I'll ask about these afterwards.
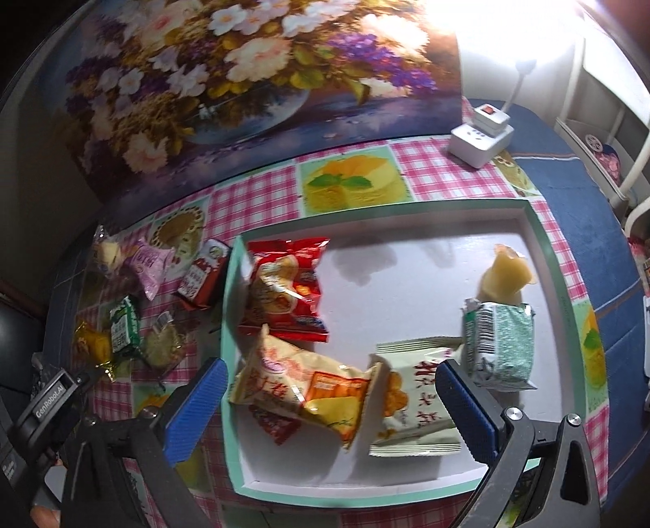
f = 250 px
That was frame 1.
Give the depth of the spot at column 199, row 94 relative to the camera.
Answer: 0.204 metres.
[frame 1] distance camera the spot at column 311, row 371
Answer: 0.166 metres.
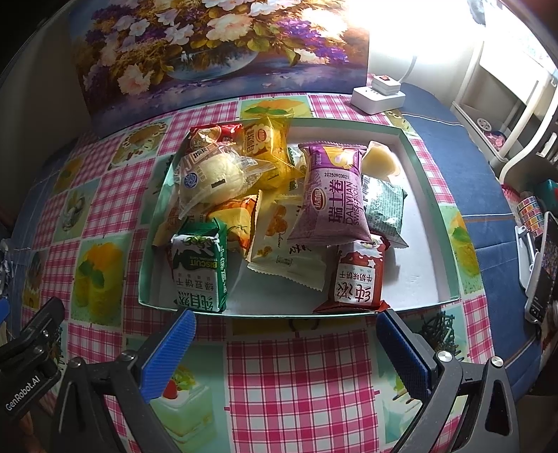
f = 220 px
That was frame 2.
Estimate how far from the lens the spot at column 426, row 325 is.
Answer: 0.159 metres.
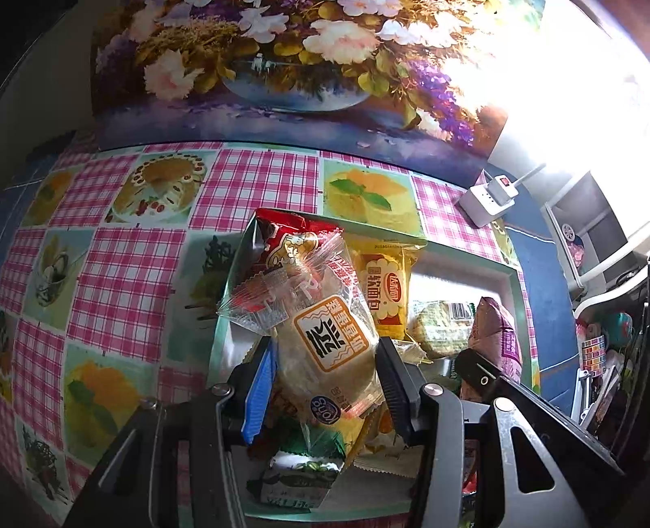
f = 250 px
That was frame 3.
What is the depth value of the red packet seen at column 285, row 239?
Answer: 0.164 metres.
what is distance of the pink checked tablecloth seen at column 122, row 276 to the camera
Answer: 0.176 metres.
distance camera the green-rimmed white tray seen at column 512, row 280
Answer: 0.234 metres.
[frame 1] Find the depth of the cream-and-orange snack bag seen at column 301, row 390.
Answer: 0.153 metres.
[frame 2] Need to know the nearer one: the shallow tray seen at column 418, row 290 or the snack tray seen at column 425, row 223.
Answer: The shallow tray.
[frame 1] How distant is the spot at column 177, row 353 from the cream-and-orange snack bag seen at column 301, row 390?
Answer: 0.143 metres.
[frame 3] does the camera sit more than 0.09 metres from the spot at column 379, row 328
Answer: Yes.
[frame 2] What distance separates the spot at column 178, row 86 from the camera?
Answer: 0.316 metres.
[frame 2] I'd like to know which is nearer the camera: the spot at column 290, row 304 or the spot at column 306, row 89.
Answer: The spot at column 290, row 304.
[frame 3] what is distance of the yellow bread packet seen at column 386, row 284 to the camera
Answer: 0.164 metres.
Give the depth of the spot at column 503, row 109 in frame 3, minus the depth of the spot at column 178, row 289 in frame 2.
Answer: 0.051 metres.
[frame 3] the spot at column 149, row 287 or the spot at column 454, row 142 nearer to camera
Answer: The spot at column 149, row 287.
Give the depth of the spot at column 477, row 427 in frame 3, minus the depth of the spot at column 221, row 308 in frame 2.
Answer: -0.104 metres.
